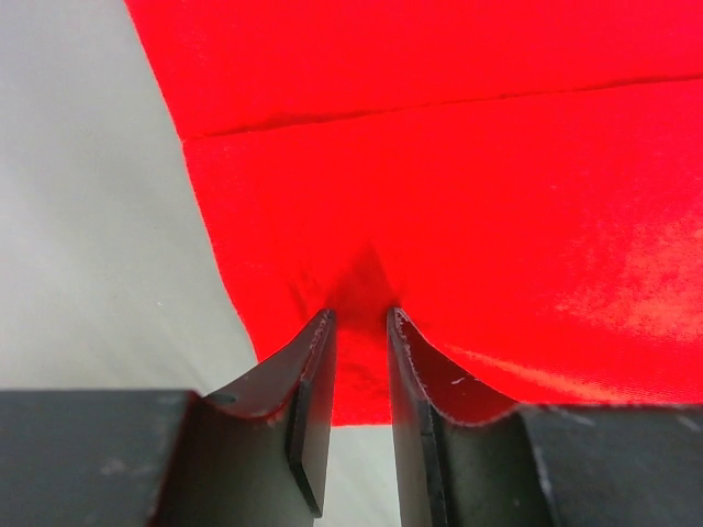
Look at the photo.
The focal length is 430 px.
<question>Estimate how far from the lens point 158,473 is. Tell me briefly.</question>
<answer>Around 3.1 centimeters.</answer>
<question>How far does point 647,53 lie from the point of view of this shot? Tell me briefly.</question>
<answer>Depth: 9.7 centimeters.</answer>
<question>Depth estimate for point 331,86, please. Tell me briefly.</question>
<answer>Somewhere near 11.6 centimeters.</answer>
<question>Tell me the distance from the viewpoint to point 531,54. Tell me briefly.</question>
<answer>That's 10.3 centimeters.</answer>
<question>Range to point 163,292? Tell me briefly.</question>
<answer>I'd estimate 17.3 centimeters.</answer>
